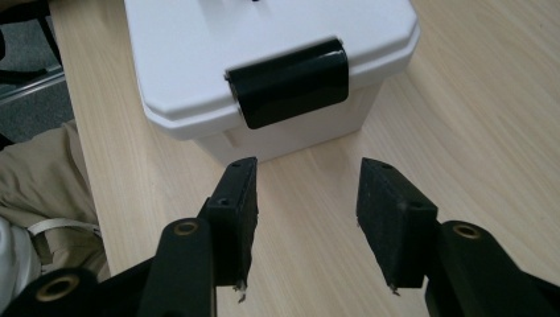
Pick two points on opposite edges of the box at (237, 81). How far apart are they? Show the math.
Actual span ≈ 15.3 cm
Opposite edges: (138, 81), (381, 81)
Span in the image = 381 - 138 = 243 px
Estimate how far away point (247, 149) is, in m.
0.255
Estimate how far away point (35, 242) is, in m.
0.375
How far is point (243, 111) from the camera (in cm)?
16.8
